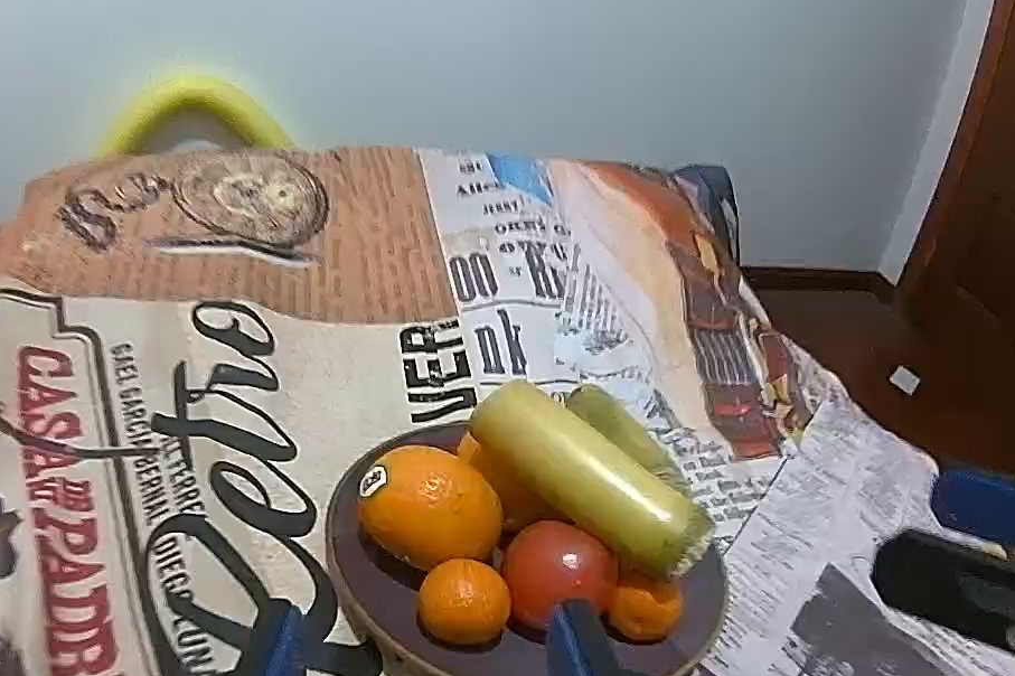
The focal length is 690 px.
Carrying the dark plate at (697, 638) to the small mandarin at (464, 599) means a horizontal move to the left in the frame.
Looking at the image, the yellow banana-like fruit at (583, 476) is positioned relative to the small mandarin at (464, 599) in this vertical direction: up.
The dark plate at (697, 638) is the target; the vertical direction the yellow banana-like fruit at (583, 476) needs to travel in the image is down.
